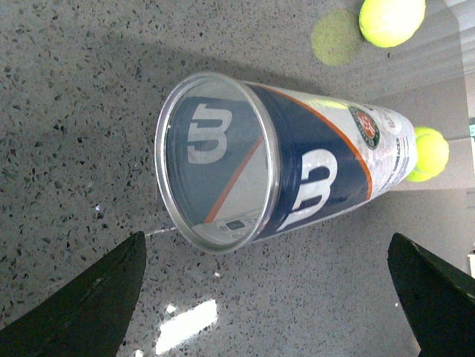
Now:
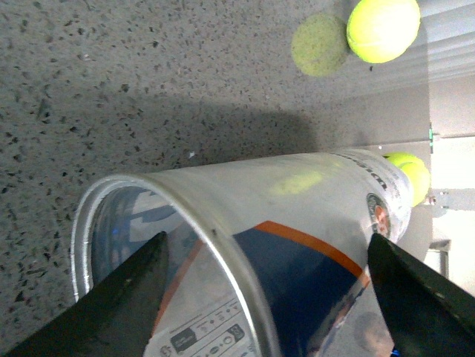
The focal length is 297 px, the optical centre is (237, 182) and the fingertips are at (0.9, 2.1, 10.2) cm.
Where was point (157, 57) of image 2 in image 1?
[203, 43]
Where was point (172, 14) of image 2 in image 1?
[211, 13]
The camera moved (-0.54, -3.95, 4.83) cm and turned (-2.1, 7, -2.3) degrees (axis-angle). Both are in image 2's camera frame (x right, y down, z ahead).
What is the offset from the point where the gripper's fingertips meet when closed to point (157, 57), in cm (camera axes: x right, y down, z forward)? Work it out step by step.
Same point in image 1: (203, 43)
Lens distortion: small
Without the rotation = (203, 43) rotated by (2.1, -7, 2.3) degrees = (171, 24)
Disparity in y = 24 - 57 = -33 px
Pixels from centre = 24 - 182 = -158 px
Depth = (focal length * move down - pixels from centre * move ahead) / disparity = (297 * (-3.95) - (-158) * 4.83) / (-33) = (-1173.15 - (-763.14)) / (-33) = -410.01 / (-33) = 12.4 cm
Right of the camera = (x - centre x) * depth / focal length = (157 - 237) * 12.4 / 297 = -3.3 cm
Down from the camera = (y - centre y) * depth / focal length = (57 - 182) * 12.4 / 297 = -5.2 cm
From the fingertips = (right, down, depth) - fingertips = (-3.3, -5.2, 12.4) - (0.9, 2.1, 10.2) = (-4.2, -7.3, 2.2) cm
Between the fingers? no
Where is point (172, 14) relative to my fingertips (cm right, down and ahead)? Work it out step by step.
Same point in image 1: (211, 13)
Lens distortion: small
Without the rotation = (211, 13) rotated by (2.1, -7, 2.3) degrees = (180, -7)
Disparity in y = -7 - 14 = -21 px
Pixels from centre = -7 - 182 = -189 px
Depth = (focal length * move down - pixels from centre * move ahead) / disparity = (297 * (-3.95) - (-189) * 4.83) / (-21) = (-1173.15 - (-912.87)) / (-21) = -260.28 / (-21) = 12.4 cm
Right of the camera = (x - centre x) * depth / focal length = (172 - 237) * 12.4 / 297 = -2.7 cm
Down from the camera = (y - centre y) * depth / focal length = (14 - 182) * 12.4 / 297 = -7.0 cm
From the fingertips = (right, down, depth) - fingertips = (-2.7, -7.0, 12.4) - (0.9, 2.1, 10.2) = (-3.6, -9.1, 2.2) cm
Between the fingers? no
